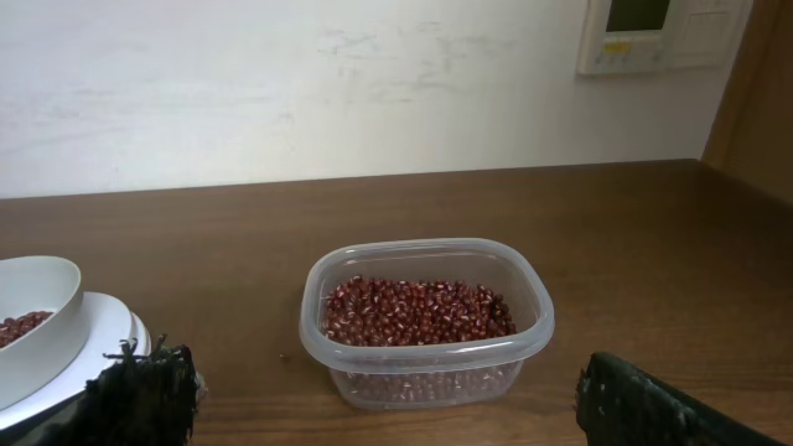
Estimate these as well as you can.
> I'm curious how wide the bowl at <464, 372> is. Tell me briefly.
153 mm or so.
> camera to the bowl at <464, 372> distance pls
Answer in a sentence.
That's 246 mm.
